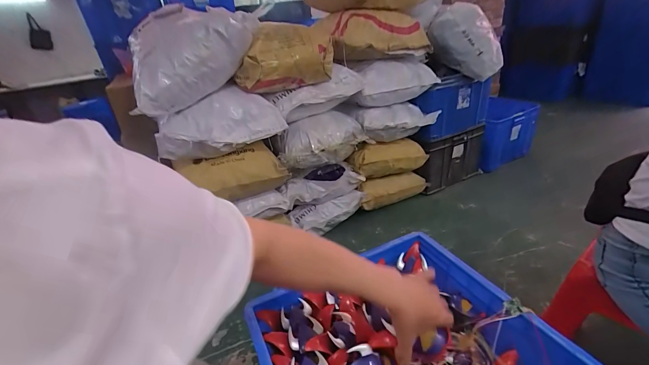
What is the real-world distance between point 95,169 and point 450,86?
67.76 inches

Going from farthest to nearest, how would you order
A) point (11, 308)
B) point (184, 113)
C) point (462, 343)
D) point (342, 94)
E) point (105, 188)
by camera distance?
point (342, 94) → point (184, 113) → point (462, 343) → point (105, 188) → point (11, 308)

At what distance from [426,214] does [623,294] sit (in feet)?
3.423

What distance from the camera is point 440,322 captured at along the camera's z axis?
1.384 ft

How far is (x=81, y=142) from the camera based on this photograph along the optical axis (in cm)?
14.3

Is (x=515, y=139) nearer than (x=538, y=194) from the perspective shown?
No

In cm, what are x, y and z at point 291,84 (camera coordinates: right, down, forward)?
(-14.0, -41.4, 129.4)

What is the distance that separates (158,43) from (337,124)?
2.490 feet

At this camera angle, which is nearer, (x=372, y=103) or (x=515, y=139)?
(x=372, y=103)

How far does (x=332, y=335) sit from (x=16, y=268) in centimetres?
47.7

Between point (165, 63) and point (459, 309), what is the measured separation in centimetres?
108.9

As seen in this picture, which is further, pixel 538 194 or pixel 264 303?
pixel 538 194

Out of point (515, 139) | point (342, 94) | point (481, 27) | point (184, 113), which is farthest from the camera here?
point (515, 139)

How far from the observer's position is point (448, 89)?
161.1 centimetres

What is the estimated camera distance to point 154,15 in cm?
116.1

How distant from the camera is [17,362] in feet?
0.368

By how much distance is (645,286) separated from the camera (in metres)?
0.538

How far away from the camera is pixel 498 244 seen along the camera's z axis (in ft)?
4.634

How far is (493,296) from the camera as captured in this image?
532 millimetres

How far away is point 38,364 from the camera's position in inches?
4.61

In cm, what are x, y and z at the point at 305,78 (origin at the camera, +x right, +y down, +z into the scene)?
(-8.3, -44.6, 131.1)

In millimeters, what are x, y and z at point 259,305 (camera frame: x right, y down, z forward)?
(-117, 221, 548)

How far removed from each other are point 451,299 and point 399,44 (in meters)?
1.180
